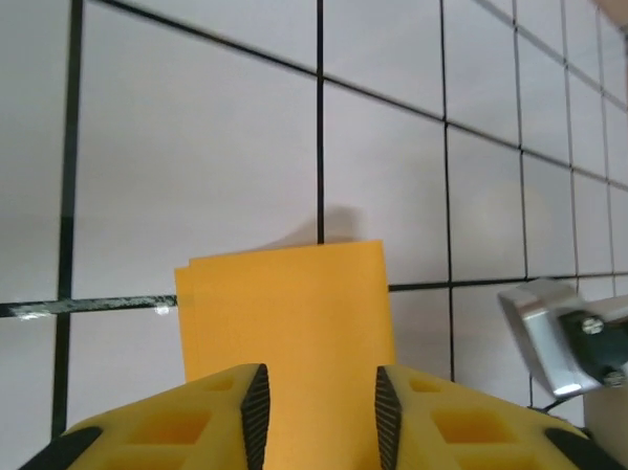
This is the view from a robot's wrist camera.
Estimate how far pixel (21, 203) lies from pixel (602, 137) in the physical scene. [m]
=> About 0.519 m.
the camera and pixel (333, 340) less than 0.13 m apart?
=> No.
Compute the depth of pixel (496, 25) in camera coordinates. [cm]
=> About 30.5 cm.
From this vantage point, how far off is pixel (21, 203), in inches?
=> About 4.7 in.
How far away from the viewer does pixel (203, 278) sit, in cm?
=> About 15.2 cm.
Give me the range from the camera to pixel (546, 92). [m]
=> About 0.354 m.
